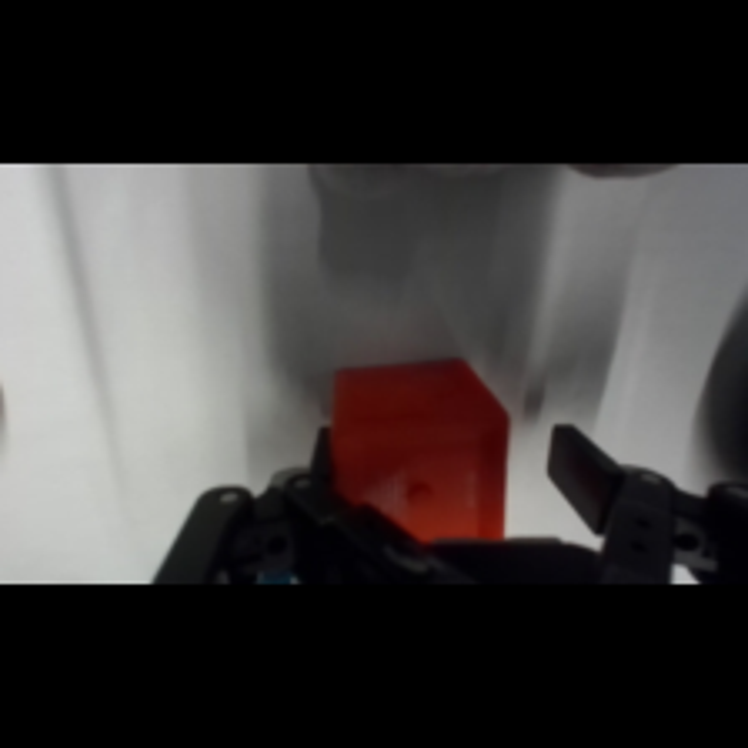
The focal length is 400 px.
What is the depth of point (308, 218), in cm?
14.4
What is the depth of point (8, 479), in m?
0.180
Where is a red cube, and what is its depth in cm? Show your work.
Location: (419, 452)
Endpoints: (332, 450), (505, 450)
Apparent span = 505 − 332 = 173 px
True span ≈ 5.2 cm
Depth = focal length × true span / apparent span = 400 × 5.2 / 173 = 12.0 cm
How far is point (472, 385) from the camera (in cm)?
13.9
